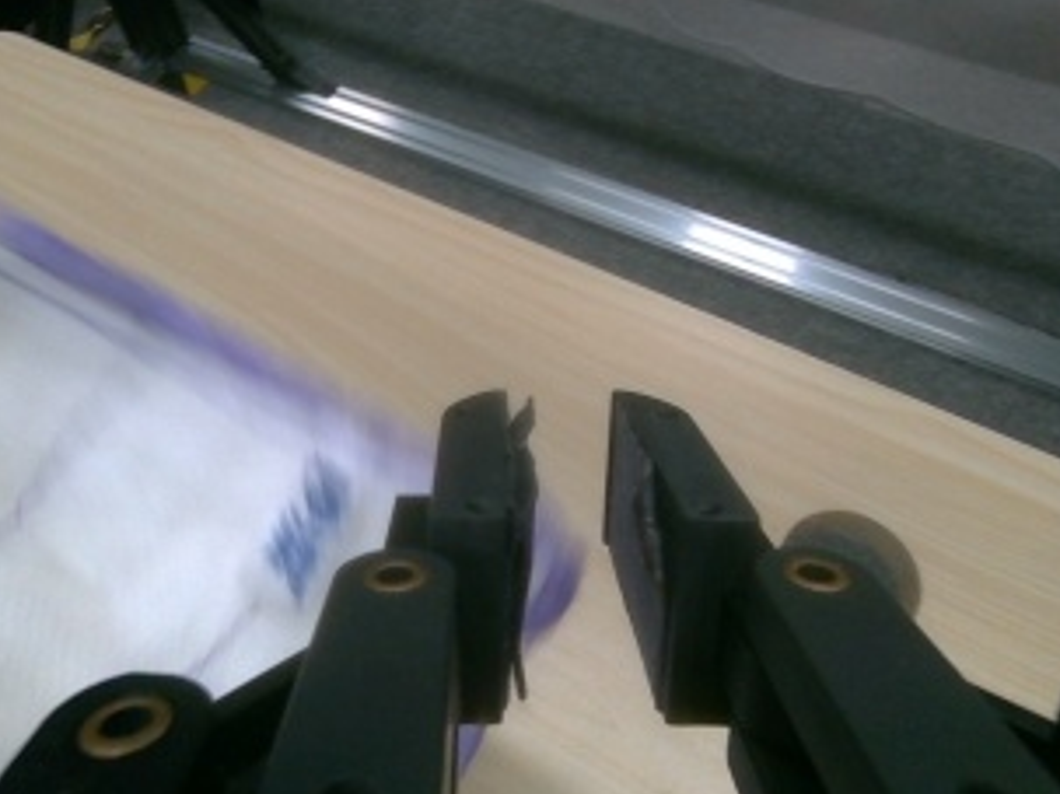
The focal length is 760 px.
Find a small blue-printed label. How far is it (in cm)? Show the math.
Location: (316, 512)
Edges: (282, 576), (336, 469)
Apparent size = sqrt((336 - 282)^2 + (576 - 469)^2) = 120 px
Actual size: about 4.5 cm
Depth = focal length * actual size / apparent size = 760 * 4.5 / 120 = 28.5 cm
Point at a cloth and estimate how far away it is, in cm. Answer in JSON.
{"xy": [64, 501], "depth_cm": 30.0}
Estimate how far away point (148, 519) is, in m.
0.294
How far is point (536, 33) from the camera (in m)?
1.390
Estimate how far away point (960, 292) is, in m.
1.077
